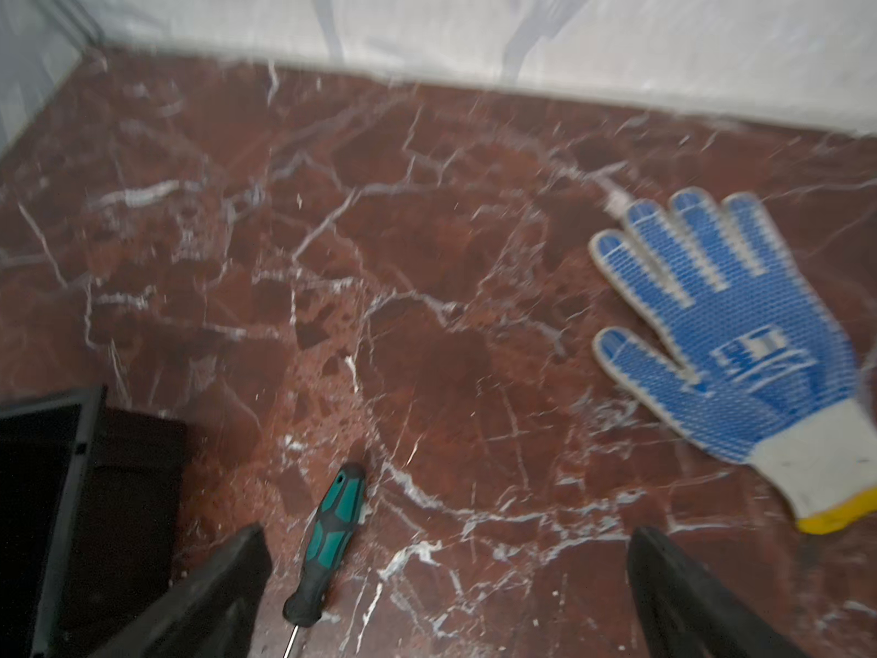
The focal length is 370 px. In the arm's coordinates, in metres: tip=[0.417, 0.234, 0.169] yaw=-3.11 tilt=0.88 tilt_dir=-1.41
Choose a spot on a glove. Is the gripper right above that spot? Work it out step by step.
Glove: at (755, 393)
Going straight down, the gripper lands at: (479, 516)
Offset right in the picture ≈ 0.175 m
Offset up in the picture ≈ 0.065 m
Picture right, in the arm's axes = (cos(yaw), sin(yaw)) = (cos(-3.11), sin(-3.11)) = (-1.000, -0.032)
Picture up, in the arm's axes = (-sin(yaw), cos(yaw)) = (0.032, -1.000)
Move = offset right × picture right + offset up × picture up = 0.175 × (-1.000, -0.032) + 0.065 × (0.032, -1.000) = (-0.173, -0.071) m
Target = tip + move = (0.417, 0.234) + (-0.173, -0.071) = (0.244, 0.163) m
Distance to move = √((-0.173)² + (-0.071)²) = 0.187 m
Lined up (within 0.02 m)? 0.187 ≥ 0.02, so no
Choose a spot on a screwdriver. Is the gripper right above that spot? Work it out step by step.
Screwdriver: at (338, 510)
Going straight down, the gripper lands at: (479, 516)
Offset right in the picture ≈ -0.083 m
Offset up in the picture ≈ 0.004 m
Picture right, in the arm's axes = (cos(yaw), sin(yaw)) = (cos(-3.11), sin(-3.11)) = (-1.000, -0.032)
Picture up, in the arm's axes = (-sin(yaw), cos(yaw)) = (0.032, -1.000)
Move = offset right × picture right + offset up × picture up = -0.083 × (-1.000, -0.032) + 0.004 × (0.032, -1.000) = (0.083, -0.001) m
Target = tip + move = (0.417, 0.234) + (0.083, -0.001) = (0.500, 0.233) m
Distance to move = √(0.083² + (-0.001)²) = 0.083 m
Lined up (within 0.02 m)? 0.083 ≥ 0.02, so no
